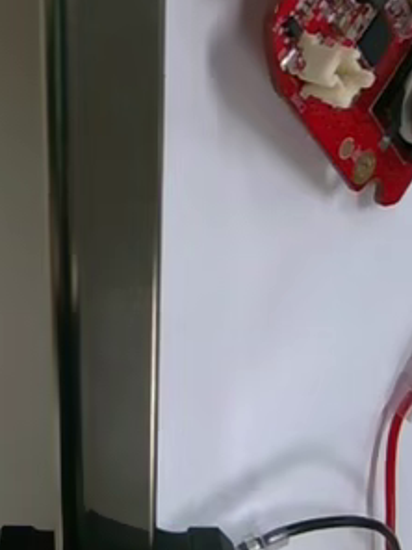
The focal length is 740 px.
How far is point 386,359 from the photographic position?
0.192 m

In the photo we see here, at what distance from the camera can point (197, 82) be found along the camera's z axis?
135 mm

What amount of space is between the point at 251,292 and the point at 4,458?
0.200 feet

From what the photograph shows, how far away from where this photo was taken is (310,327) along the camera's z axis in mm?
175

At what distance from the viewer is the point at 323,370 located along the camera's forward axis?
182 millimetres

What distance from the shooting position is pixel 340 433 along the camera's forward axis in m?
0.194

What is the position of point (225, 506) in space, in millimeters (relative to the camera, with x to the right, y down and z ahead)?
(4, 54, 183)

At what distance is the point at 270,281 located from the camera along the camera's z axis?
0.163 metres

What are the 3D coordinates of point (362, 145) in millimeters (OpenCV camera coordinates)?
(32, -26, 152)

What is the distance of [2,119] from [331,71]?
2.34 inches

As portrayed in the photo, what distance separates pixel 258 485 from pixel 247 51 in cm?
10.4

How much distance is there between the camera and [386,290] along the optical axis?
0.183 meters

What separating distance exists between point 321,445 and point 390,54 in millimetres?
97

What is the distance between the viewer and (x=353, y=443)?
19.9 cm
